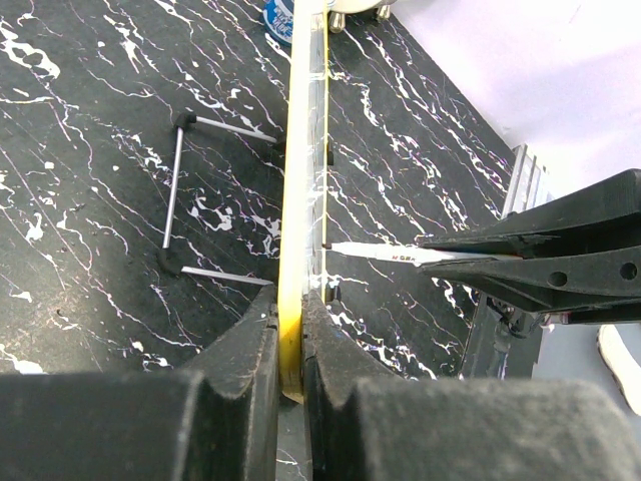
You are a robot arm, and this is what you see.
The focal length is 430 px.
How far away from the viewer does point [311, 373] sit? (in cm) A rough figure will do.
8 centimeters
How far away from the viewer does point [25, 78] sit? (in cm) A rough figure will do.
33 centimeters
How far away from the viewer does point [171, 335] sit? (in cm) A rough figure will do.
33 centimeters
